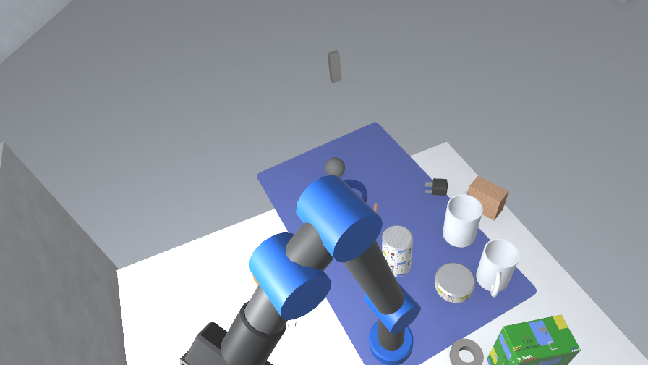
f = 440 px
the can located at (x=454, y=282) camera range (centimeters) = 95.7
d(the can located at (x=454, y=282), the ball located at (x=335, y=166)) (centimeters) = 43.8
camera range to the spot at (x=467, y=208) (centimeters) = 105.2
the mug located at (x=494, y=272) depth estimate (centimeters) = 91.5
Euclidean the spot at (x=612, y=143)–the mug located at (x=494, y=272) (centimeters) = 194.8
